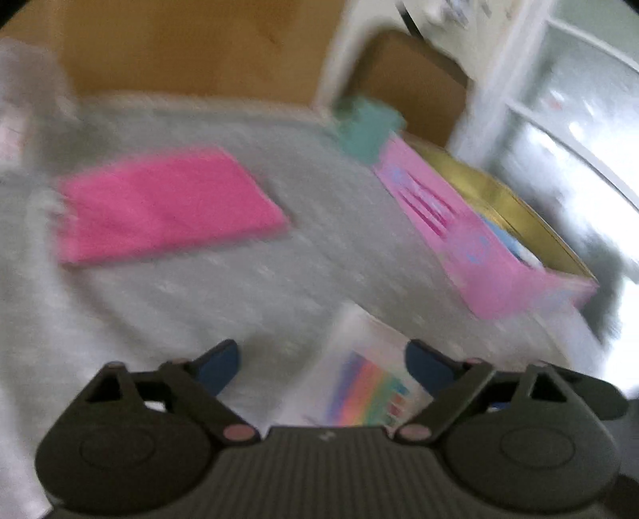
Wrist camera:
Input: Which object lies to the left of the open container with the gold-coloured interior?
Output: The folded pink cloth
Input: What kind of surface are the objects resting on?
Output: The objects are resting on a surface covered with a grey cloth.
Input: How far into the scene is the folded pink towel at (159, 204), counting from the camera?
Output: 19 cm
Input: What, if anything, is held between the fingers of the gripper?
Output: Nothing
